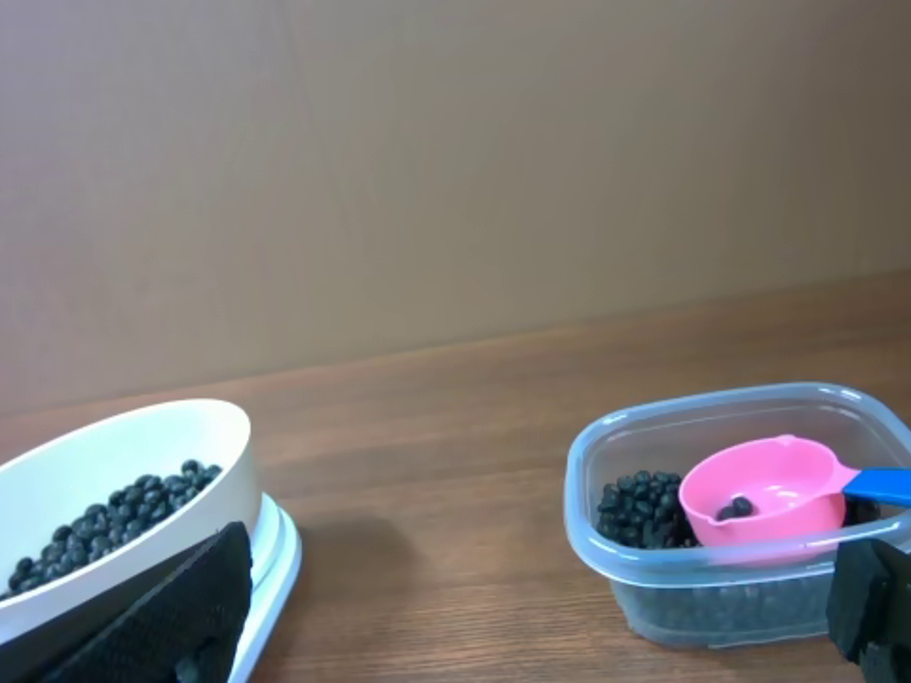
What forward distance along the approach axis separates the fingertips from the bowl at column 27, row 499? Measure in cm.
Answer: Estimated 21.0 centimeters.
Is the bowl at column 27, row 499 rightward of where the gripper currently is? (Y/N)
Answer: N
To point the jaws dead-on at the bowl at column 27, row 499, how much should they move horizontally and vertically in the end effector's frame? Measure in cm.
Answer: To center the bowl at column 27, row 499 on the tool axis, the gripper moves 30.5 centimeters left and 16.0 centimeters down.
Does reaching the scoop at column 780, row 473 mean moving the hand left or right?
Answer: For the scoop at column 780, row 473, it's right.
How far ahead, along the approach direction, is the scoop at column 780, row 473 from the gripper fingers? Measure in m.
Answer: 0.185 meters or so.
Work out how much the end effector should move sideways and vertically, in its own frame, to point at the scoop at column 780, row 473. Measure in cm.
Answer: Move the gripper 11.6 centimeters right and 12.0 centimeters down.
